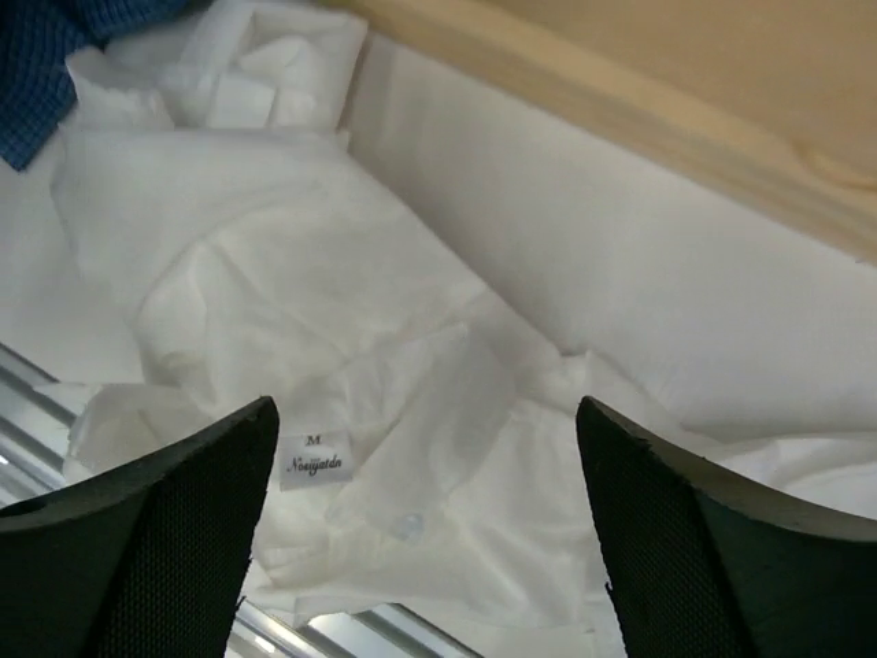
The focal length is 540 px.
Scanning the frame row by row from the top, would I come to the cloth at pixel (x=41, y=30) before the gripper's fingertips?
Yes.
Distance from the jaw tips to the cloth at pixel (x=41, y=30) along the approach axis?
28.0 centimeters.
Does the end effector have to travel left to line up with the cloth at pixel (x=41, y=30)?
Yes.
